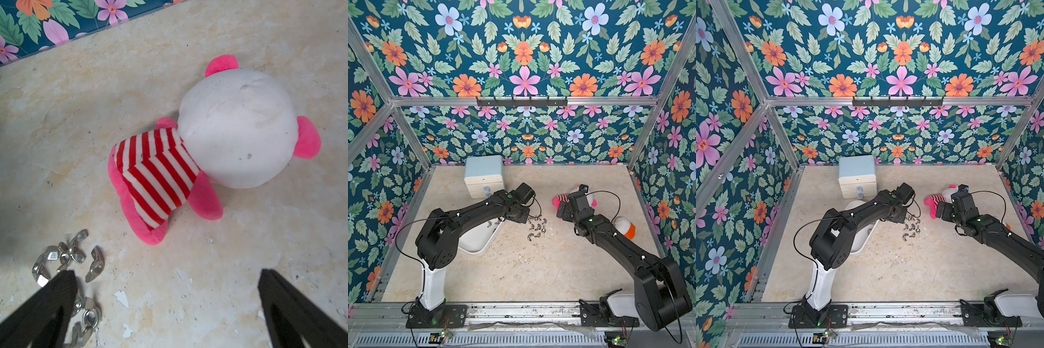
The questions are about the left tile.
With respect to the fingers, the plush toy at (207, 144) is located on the right.
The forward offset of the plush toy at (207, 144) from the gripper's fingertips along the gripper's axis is 9.7 cm.
